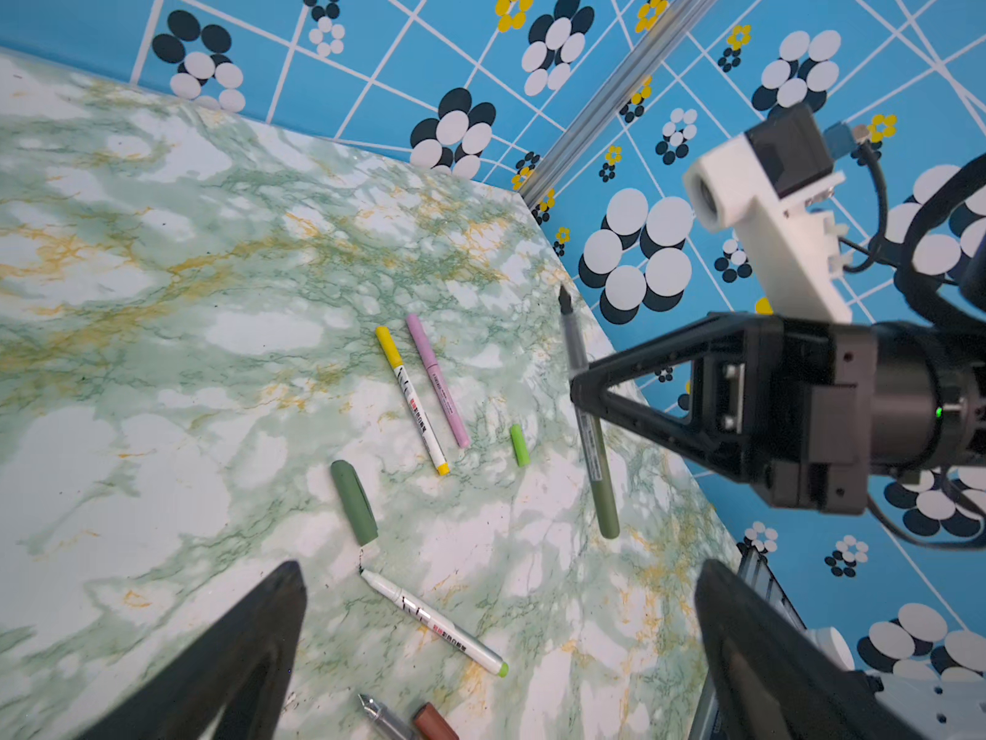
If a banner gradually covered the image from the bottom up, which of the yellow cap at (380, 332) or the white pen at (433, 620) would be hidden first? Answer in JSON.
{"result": "the white pen"}
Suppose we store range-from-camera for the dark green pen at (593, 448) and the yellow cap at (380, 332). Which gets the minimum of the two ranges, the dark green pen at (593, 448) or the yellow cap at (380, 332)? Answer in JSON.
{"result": "the dark green pen"}
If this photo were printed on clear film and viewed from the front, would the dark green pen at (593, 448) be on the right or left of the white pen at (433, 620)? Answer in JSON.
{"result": "right"}
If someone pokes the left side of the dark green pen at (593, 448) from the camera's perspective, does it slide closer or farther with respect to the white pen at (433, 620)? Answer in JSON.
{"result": "farther"}
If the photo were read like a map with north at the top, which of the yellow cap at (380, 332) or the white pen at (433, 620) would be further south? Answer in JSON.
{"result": "the white pen"}
